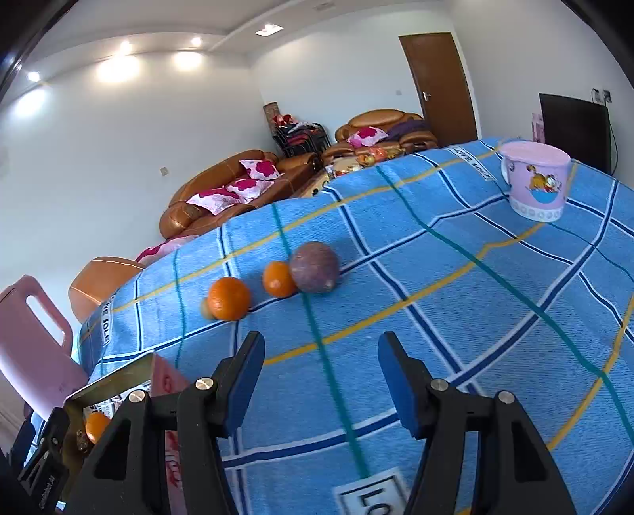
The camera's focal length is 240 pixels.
Depth reading at point (344, 239)? Answer in feet. A rough figure will do. Answer in a sentence.
Answer: The image puts point (344, 239) at a depth of 1 ft.
How far into the scene is point (247, 190), counting from the camera? Answer in feet. A rough figure will do. Answer in a sentence.
Answer: The depth of point (247, 190) is 7 ft.
Could you check if point (215, 155) is closer to the camera than 18 ft? True or false?
Answer: true
At what distance from the camera does point (233, 125) appear? Answer in feet. A rough figure will do. Answer in a sentence.
Answer: Looking through the camera, point (233, 125) is about 10 ft away.
